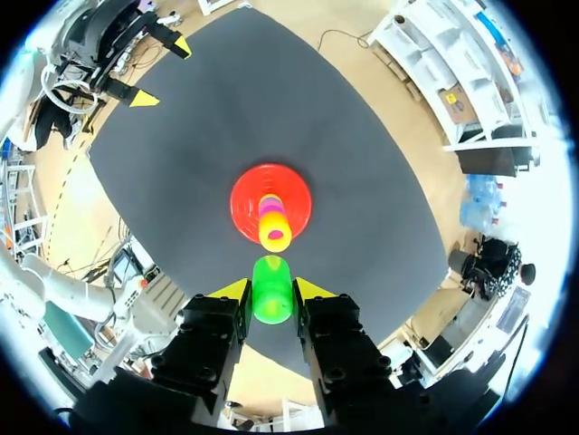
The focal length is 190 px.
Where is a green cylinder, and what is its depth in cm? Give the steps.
Pixel: (270, 289)
Endpoints: (251, 289), (293, 289)
Size in the image = 293 - 251 = 42 px
Actual size ≈ 2.4 cm
Depth = focal length * actual size / size in the image = 190 * 2.4 / 42 = 10.9 cm
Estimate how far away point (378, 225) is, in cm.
43.5
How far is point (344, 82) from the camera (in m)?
0.372
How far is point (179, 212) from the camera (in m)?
0.400
